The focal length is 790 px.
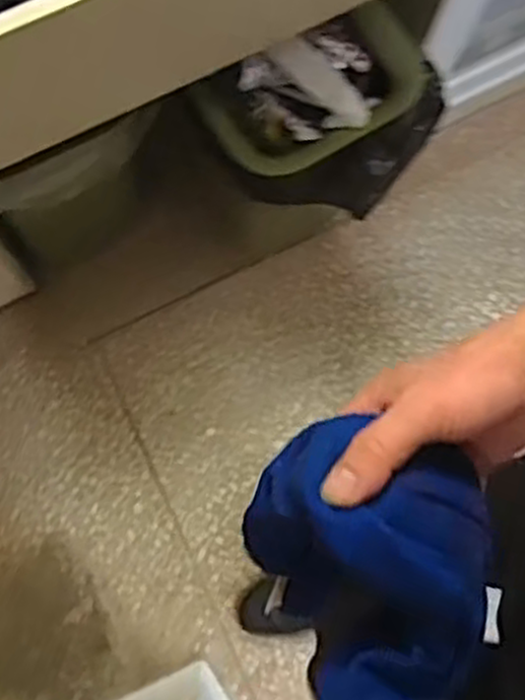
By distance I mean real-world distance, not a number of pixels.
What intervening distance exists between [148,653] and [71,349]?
1.542 feet

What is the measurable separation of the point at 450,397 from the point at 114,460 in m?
0.916

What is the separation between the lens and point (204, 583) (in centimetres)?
121.6

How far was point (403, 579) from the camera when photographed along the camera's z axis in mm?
397

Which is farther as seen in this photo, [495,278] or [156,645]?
[495,278]

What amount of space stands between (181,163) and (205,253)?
16.0 cm

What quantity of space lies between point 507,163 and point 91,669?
1040mm

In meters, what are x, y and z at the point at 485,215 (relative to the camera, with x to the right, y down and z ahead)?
(0.375, -0.229, 1.345)

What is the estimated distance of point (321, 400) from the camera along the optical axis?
127.5 centimetres

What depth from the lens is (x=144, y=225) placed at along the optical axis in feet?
4.273

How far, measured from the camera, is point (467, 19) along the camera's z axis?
123.8 centimetres

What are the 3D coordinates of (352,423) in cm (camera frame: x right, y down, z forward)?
(4.6, 3.7, 42.5)

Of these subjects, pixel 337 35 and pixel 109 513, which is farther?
pixel 109 513

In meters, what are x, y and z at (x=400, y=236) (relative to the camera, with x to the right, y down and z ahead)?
(0.231, -0.192, 1.336)

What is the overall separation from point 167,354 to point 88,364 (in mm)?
128

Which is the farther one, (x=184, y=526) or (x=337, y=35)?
(x=184, y=526)

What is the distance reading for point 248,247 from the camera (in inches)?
52.71

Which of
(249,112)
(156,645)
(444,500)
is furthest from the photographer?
(156,645)

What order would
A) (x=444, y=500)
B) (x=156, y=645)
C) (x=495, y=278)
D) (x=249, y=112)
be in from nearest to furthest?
(x=444, y=500) → (x=249, y=112) → (x=156, y=645) → (x=495, y=278)

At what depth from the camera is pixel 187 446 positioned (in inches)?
49.72

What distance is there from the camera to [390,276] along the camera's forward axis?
52.04 inches

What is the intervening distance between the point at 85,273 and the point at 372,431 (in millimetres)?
975

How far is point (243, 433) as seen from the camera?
1.274m
